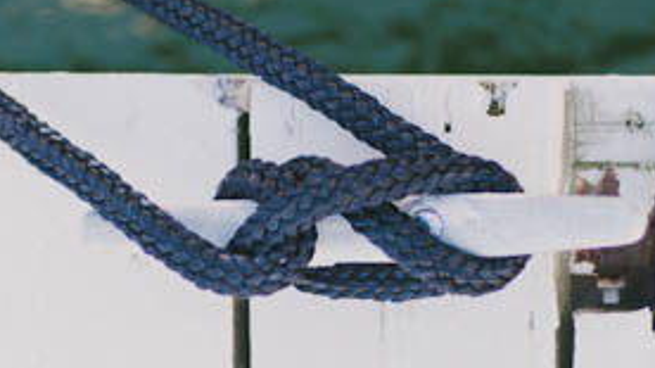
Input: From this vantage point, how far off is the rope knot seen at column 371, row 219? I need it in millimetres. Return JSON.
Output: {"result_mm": 535}
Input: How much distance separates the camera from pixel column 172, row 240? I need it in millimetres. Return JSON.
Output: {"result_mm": 516}
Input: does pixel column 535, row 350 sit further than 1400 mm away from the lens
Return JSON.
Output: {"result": false}
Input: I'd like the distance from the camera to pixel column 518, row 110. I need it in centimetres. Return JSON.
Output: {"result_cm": 56.8}
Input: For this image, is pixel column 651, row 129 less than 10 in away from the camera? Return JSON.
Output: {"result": false}
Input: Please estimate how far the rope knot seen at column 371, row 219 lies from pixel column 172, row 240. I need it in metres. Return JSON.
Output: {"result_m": 0.093}
